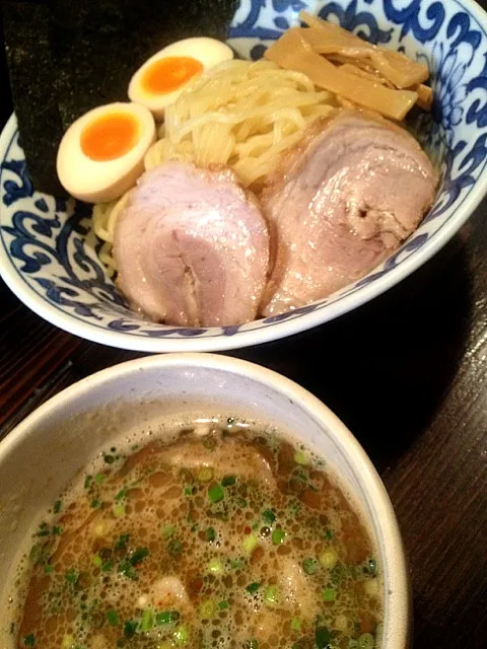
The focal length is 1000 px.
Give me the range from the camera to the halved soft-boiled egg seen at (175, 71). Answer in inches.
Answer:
19.7 inches
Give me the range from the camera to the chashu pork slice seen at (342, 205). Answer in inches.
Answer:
16.7 inches
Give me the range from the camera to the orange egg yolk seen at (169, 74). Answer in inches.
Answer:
19.7 inches
